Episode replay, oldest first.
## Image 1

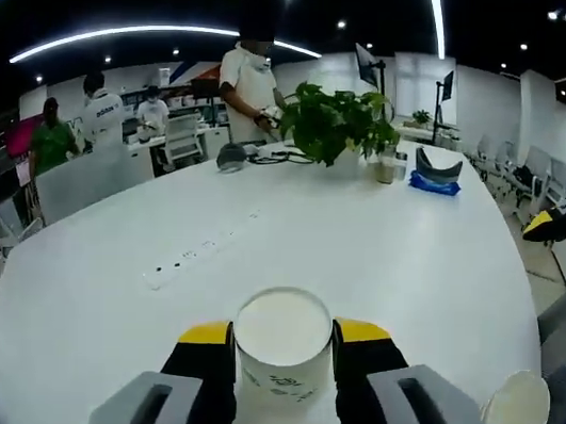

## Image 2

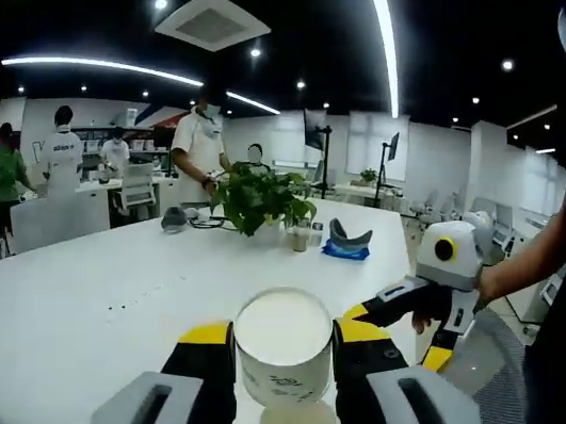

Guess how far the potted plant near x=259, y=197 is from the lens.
748 mm
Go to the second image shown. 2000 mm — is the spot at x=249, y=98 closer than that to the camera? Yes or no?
No
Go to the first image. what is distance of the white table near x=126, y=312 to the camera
241 mm
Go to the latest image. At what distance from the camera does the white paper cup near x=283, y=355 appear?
87 mm
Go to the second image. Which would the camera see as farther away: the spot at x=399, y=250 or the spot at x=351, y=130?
The spot at x=351, y=130
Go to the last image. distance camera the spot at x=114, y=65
2177 mm
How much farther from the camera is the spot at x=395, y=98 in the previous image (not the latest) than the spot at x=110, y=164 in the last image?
1706 mm
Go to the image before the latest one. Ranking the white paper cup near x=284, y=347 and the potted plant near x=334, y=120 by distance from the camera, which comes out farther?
The potted plant
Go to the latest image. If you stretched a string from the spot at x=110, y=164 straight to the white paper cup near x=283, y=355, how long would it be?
4025 mm
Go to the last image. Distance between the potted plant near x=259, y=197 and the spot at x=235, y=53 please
3697 mm
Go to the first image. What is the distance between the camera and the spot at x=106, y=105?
1297 mm
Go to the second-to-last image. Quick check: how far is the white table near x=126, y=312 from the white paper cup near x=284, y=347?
279 mm
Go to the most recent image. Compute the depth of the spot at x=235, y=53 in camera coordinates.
3159 mm
